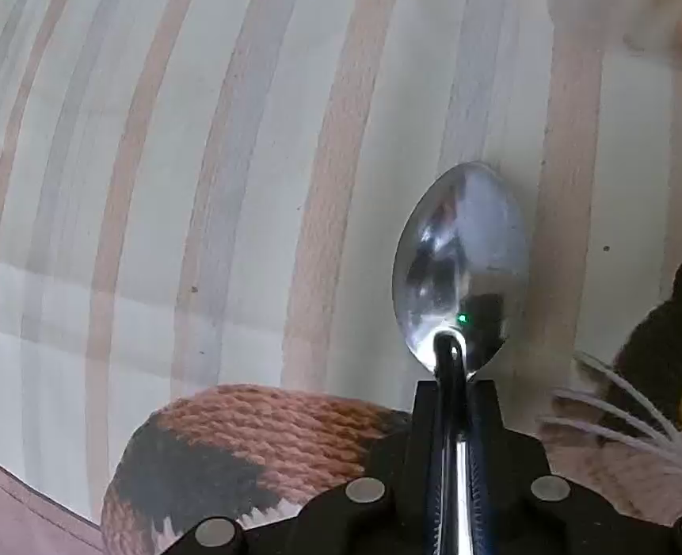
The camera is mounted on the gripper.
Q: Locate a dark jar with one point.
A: I can't spot any dark jar.
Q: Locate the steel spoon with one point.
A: (461, 260)
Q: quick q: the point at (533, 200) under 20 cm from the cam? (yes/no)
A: yes
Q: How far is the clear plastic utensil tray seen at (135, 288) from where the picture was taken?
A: There isn't a clear plastic utensil tray in this view.
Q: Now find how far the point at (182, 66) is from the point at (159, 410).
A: 11.0 cm
